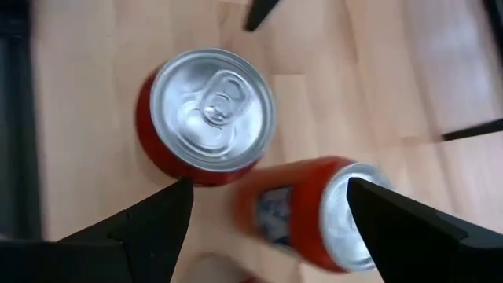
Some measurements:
**Question:** how far is the Fanta can near (330, 212) away from the gripper tips
Report lengths in cm. Return JSON.
**Answer:** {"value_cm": 3.1}

**Question:** Give the distance from the end effector fingertips to the red can near (209, 118). Report lengths in cm. Return JSON.
**Answer:** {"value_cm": 3.9}

